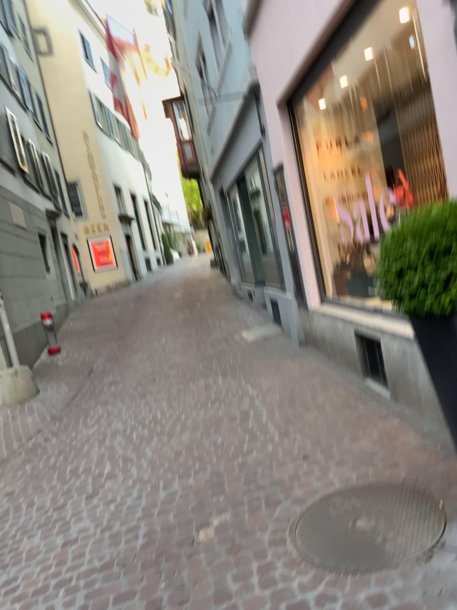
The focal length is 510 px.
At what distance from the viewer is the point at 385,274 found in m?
1.93

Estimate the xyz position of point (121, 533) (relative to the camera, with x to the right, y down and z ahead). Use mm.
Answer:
(-593, 1316, 2850)

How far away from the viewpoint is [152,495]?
3219mm

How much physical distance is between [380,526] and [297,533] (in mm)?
384

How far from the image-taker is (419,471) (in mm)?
2660

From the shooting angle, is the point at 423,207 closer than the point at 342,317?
Yes

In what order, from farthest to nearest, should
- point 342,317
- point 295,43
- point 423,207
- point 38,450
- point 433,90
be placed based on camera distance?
point 38,450, point 342,317, point 295,43, point 433,90, point 423,207

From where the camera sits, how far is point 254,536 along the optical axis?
2471 millimetres

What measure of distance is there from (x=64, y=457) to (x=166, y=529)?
205cm

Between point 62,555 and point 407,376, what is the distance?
231 centimetres

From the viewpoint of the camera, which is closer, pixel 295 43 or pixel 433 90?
pixel 433 90

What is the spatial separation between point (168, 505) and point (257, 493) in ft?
1.79

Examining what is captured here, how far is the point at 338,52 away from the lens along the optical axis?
3.86 metres

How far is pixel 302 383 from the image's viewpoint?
460cm

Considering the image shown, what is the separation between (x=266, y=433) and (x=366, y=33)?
2.85m

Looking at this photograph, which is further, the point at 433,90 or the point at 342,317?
the point at 342,317

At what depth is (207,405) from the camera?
4.71m

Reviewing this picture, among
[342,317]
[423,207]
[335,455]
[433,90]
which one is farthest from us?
[342,317]

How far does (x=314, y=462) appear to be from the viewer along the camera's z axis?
3.07 metres

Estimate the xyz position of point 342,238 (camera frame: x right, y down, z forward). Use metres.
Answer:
(1.03, -0.54, 4.55)

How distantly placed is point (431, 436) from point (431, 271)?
1.64 meters

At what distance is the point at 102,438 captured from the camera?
4660mm

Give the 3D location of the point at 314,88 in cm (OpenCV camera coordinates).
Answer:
(77, -187, 453)
